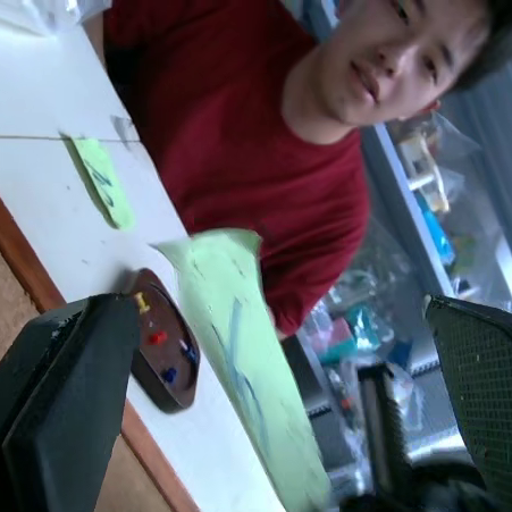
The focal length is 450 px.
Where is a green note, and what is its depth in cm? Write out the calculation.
Position in the image: (92, 153)
Endpoints: (85, 138), (129, 228)
Span in the image = √((129 - 85)² + (228 - 138)²) = 100 px
True span ≈ 8.7 cm
Distance from the camera = focal length · true span / span in the image = 450 · 8.7 / 100 = 39.1 cm
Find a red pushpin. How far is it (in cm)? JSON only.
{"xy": [158, 337], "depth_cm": 34.2}
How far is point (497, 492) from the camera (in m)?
0.077
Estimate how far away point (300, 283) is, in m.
0.794
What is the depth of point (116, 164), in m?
0.451
